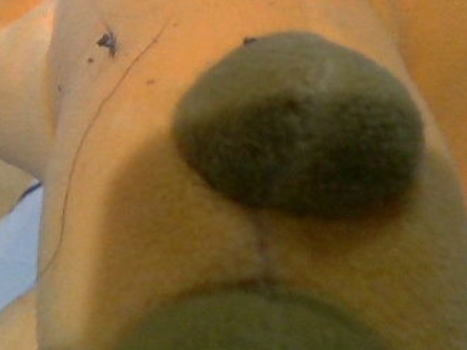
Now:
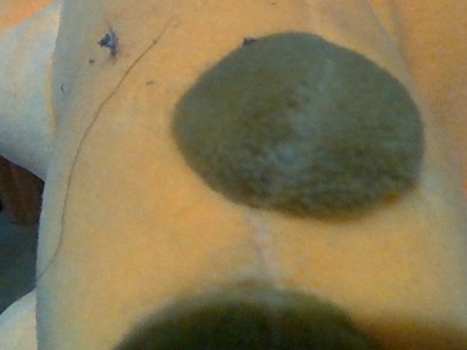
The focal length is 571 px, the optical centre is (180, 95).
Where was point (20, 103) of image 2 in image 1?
moved
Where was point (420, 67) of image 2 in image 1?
moved
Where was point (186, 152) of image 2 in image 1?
moved
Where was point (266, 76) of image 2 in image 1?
moved
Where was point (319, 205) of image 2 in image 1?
moved
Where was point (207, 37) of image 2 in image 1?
moved
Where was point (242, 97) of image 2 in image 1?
moved
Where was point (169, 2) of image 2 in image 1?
moved
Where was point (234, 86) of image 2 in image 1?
moved
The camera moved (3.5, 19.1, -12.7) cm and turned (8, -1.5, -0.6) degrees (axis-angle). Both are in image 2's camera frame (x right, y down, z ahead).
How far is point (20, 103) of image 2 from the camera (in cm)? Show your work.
In image 1: it moved, so can't triangulate
Depth ≈ 11.2 cm
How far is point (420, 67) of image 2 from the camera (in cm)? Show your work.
In image 1: it moved, so can't triangulate
Depth ≈ 9.2 cm
